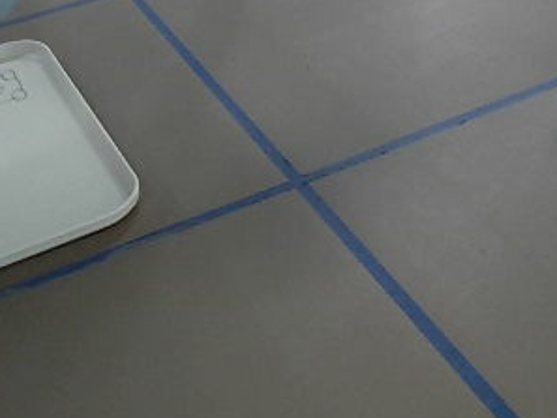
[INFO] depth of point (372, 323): 50.6 centimeters
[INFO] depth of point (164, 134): 69.9 centimeters
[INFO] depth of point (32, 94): 77.1 centimeters
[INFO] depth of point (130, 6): 89.4 centimeters
